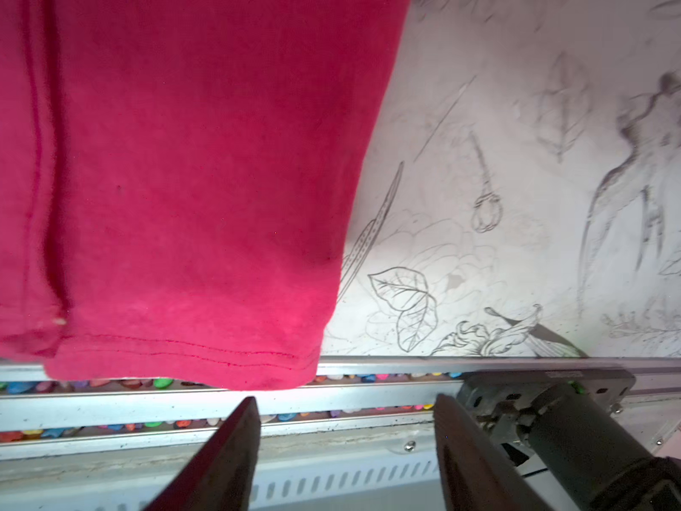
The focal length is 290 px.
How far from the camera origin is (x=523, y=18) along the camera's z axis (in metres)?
0.119

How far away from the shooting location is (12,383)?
0.136 m

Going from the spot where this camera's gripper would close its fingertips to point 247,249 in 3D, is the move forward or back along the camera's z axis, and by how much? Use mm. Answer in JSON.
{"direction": "forward", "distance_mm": 30}

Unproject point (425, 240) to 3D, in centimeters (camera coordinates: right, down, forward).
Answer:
(4.7, -0.8, 15.5)

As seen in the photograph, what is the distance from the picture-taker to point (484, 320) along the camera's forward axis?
0.640ft

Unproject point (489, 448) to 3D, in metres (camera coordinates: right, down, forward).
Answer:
(0.037, 0.044, 0.070)

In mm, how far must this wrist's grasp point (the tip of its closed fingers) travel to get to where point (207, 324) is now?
79

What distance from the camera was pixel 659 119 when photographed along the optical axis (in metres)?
0.158

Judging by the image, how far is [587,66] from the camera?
135 mm

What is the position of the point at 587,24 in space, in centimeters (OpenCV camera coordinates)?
(11.4, -9.9, 12.6)

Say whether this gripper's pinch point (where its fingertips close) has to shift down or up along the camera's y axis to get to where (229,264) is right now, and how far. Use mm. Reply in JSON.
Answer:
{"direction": "up", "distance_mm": 46}

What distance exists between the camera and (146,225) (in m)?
0.113

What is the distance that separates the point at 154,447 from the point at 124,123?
0.544 feet

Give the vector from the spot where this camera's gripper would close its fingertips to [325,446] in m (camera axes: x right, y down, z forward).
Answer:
(-0.014, 0.076, 0.109)

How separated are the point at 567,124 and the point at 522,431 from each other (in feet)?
0.727

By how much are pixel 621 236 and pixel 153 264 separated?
0.283 m

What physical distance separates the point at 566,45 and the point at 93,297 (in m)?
0.230

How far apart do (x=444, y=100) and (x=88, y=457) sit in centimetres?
25.0

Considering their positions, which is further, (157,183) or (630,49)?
(630,49)

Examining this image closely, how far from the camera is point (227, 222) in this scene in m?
0.120

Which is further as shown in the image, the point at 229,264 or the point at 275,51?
the point at 229,264

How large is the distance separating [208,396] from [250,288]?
0.075m

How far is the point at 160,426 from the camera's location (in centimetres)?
16.9

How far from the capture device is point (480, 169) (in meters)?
0.144

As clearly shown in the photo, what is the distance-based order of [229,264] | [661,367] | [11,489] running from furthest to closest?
1. [661,367]
2. [11,489]
3. [229,264]

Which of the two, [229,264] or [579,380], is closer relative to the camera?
[229,264]

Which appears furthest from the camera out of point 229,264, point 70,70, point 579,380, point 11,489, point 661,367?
point 661,367
